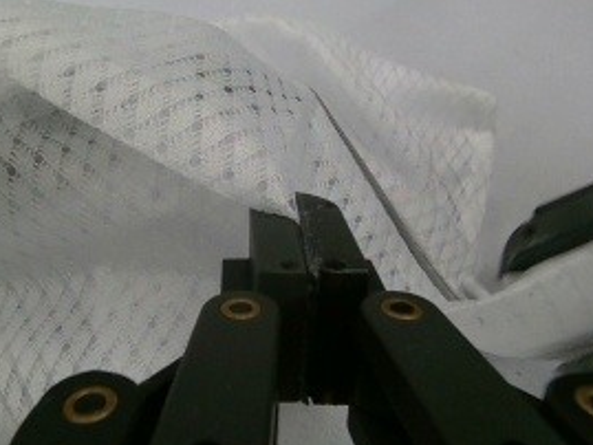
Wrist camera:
Q1. Tell me how far it is between the surface at (591, 144) and the surface at (450, 258).
A1. roughly 14.3 centimetres

Q2. From this vantage point, how far off is the surface at (450, 258)?
A2. The camera is 20.9 centimetres from the surface at (450, 258).

Q3. closest to cam between the surface at (448, 53) and the surface at (168, 9)?
A3. It's the surface at (168, 9).

Q4. checking depth order, the surface at (395, 194) or the surface at (563, 38) nearer the camera?
A4. The surface at (395, 194).

Q5. What's the depth to the surface at (591, 144)?
A5. I'd estimate 29.0 centimetres.

Q6. Estimate depth: the surface at (486, 263).
A6. Depth: 22.0 centimetres.

Q7. Could you work out the distance between the surface at (395, 194) and the surface at (168, 9)?
A7. Around 13.3 centimetres.

